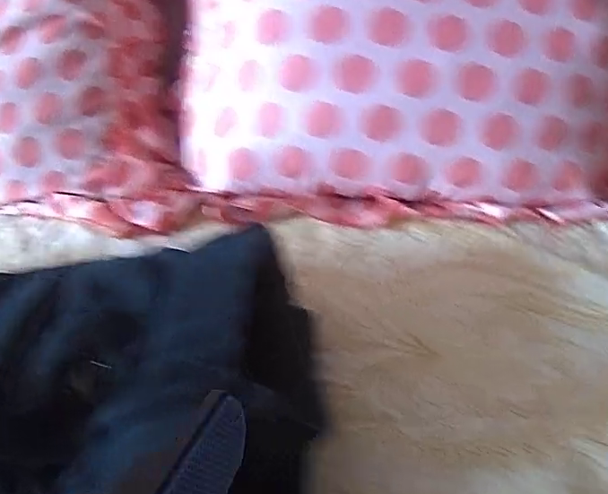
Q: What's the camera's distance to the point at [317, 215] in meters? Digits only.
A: 0.445
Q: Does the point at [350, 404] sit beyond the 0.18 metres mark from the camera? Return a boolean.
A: true
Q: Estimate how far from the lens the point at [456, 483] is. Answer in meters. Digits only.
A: 0.216
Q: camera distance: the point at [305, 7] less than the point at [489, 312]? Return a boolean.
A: false
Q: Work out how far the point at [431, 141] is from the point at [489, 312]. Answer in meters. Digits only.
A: 0.148
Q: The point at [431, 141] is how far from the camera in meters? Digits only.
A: 0.407
